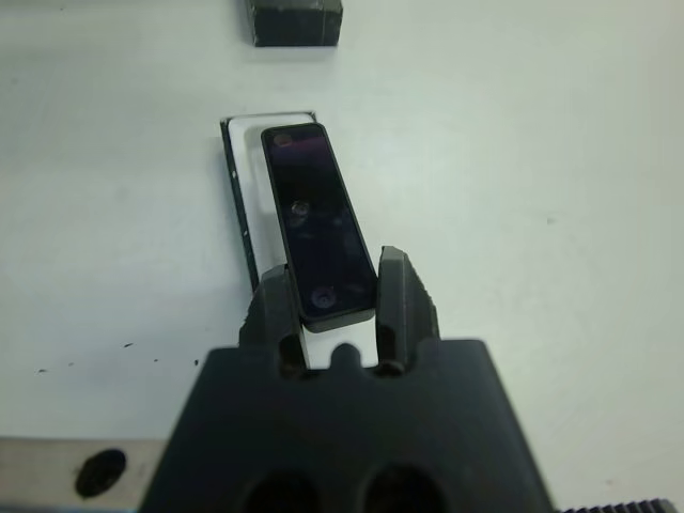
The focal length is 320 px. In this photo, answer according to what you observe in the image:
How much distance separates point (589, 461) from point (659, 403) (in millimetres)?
65

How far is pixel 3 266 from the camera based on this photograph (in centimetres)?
14.8

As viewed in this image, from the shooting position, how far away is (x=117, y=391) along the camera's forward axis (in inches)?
5.72

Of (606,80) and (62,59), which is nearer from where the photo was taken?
(62,59)

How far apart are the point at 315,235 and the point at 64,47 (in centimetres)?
20.6

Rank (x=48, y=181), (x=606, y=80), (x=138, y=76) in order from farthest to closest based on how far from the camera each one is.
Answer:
(x=606, y=80), (x=138, y=76), (x=48, y=181)

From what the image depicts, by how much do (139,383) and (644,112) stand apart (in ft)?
1.30

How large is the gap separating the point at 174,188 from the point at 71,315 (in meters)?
0.08

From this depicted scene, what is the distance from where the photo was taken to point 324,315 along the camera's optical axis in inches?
4.19

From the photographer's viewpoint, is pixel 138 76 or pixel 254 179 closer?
pixel 254 179

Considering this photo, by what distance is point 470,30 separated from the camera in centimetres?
23.6

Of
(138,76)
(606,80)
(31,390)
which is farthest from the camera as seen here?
(606,80)

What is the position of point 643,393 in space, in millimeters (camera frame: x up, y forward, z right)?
(-74, 191, 179)

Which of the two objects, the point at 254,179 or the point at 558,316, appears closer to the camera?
the point at 254,179

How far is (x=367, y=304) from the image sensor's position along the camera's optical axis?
108 millimetres

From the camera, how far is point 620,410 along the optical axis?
0.610 feet

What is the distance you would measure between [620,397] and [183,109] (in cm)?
30.9

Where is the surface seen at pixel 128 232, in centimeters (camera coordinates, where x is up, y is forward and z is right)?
(2.1, 16.2, -11.5)

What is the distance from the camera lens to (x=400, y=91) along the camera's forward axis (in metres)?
0.21

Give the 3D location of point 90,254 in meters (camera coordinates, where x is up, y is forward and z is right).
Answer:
(0.010, 0.156, -0.131)

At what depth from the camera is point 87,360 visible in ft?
0.48

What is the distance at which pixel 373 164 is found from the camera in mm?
196

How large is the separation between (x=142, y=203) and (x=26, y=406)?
0.353ft
